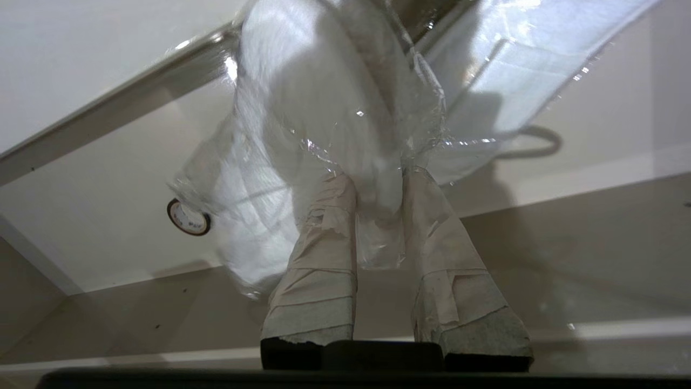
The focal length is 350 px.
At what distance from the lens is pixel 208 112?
39.8 centimetres

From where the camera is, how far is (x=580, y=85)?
28.5 centimetres

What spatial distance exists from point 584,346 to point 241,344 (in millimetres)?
319

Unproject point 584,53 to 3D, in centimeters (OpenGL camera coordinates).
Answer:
(17.2, 10.3, -24.9)

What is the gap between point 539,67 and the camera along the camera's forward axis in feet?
0.842

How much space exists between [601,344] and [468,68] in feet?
0.709

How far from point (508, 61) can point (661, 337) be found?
0.210m

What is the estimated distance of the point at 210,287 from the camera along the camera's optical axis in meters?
0.503

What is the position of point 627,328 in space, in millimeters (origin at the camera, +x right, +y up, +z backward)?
(187, -89, -229)

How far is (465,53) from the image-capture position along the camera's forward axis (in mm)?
258

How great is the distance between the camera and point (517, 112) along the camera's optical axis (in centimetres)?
27.9

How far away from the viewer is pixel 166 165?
0.455 meters

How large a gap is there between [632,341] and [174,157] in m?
0.489

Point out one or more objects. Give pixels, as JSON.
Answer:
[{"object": "slippers", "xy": [324, 107]}]

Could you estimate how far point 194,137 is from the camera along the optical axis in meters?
0.426
